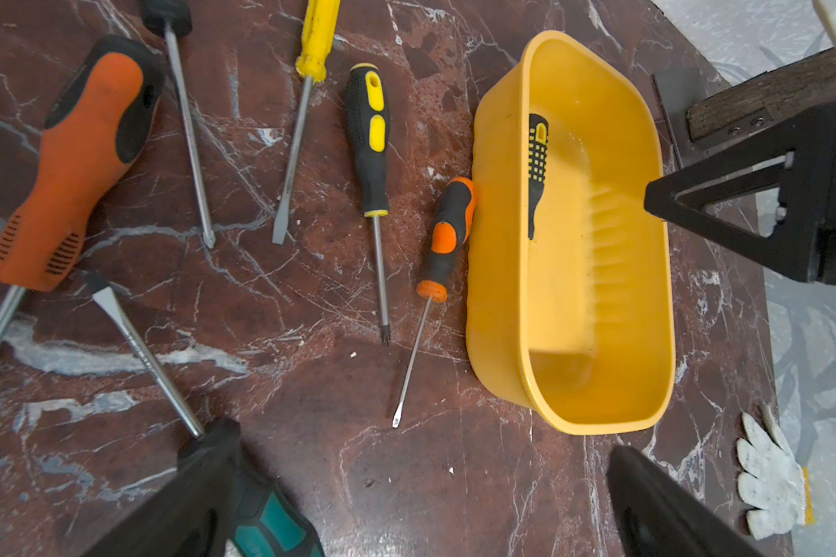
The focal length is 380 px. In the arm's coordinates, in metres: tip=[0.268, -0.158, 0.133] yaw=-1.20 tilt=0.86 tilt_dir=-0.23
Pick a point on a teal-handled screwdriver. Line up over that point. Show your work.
Teal-handled screwdriver: pixel (275, 539)
Going straight down, the gripper lands at: (286, 400)
Offset right in the picture ≈ -0.008 m
Offset up in the picture ≈ -0.048 m
Picture right, in the arm's axes = (cos(yaw), sin(yaw)) = (cos(-1.20), sin(-1.20)) = (0.362, -0.932)
Picture up, in the arm's axes = (-sin(yaw), cos(yaw)) = (0.932, 0.362)
Move = offset right * picture right + offset up * picture up = -0.008 * (0.362, -0.932) + (-0.048) * (0.932, 0.362) = (-0.048, -0.010) m
Target = tip + move = (0.268, -0.158) + (-0.048, -0.010) = (0.220, -0.168) m
Length of the move = sqrt((-0.048)^2 + (-0.010)^2) = 0.049 m
Already lined up (within 0.02 m)? 0.049 >= 0.02, so no
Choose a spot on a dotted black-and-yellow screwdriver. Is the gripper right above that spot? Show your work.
Dotted black-and-yellow screwdriver: pixel (366, 101)
Going straight down, the gripper lands at: (286, 400)
Offset right in the picture ≈ 0.027 m
Offset up in the picture ≈ 0.153 m
Picture right, in the arm's axes = (cos(yaw), sin(yaw)) = (cos(-1.20), sin(-1.20)) = (0.362, -0.932)
Picture up, in the arm's axes = (-sin(yaw), cos(yaw)) = (0.932, 0.362)
Move = offset right * picture right + offset up * picture up = 0.027 * (0.362, -0.932) + 0.153 * (0.932, 0.362) = (0.152, 0.030) m
Target = tip + move = (0.268, -0.158) + (0.152, 0.030) = (0.420, -0.128) m
Length of the move = sqrt(0.152^2 + 0.030^2) = 0.155 m
Lined up (within 0.02 m)? 0.155 >= 0.02, so no
